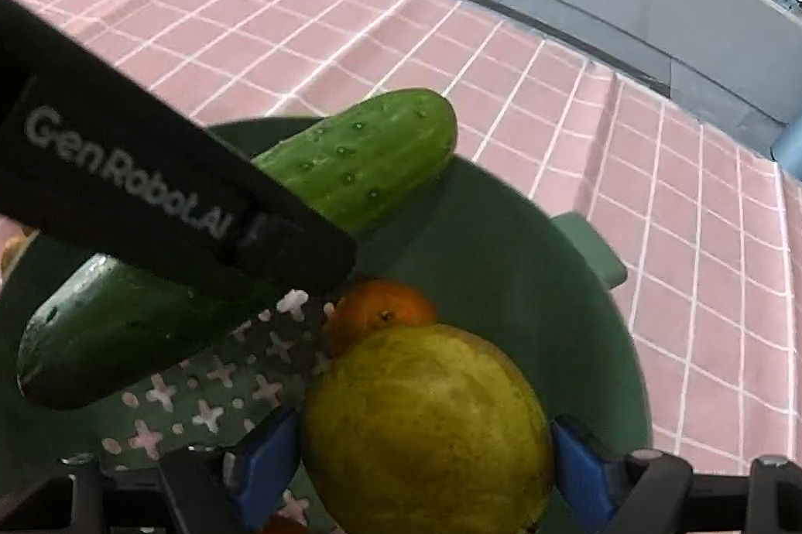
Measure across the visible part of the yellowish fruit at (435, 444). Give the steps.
True size ≈ 5.4 cm
Endpoints: (303, 449), (549, 440)
Size in the image = √((549 − 303)² + (449 − 440)²) = 246 px
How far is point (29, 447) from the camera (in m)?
0.135
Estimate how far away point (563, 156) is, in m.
0.362
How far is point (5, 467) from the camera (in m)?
0.121
